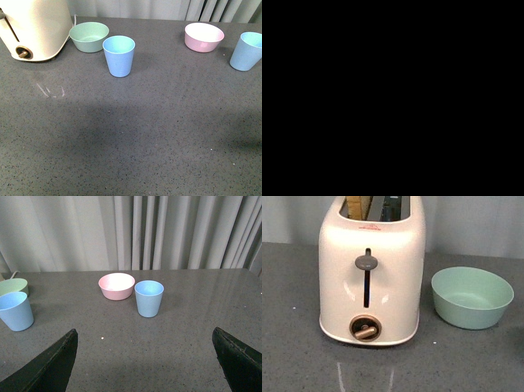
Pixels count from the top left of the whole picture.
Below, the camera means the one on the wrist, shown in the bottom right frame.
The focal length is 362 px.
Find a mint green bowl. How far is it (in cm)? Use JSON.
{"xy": [472, 296], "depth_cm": 58.7}
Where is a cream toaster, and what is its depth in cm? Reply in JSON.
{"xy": [370, 269], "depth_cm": 38.1}
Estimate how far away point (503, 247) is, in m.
0.73
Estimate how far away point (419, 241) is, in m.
0.41
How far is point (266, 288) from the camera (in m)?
0.61
